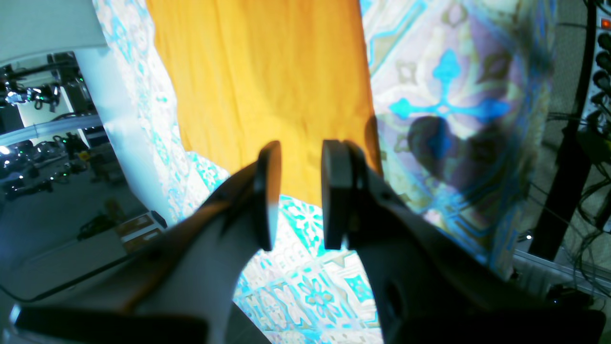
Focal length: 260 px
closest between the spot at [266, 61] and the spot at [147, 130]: spot at [266, 61]
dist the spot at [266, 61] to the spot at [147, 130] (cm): 59.2
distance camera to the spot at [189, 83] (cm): 38.1
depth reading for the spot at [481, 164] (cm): 14.5
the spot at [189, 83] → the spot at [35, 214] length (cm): 390.9
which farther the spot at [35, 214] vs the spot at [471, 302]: spot at [35, 214]
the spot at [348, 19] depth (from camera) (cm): 16.8
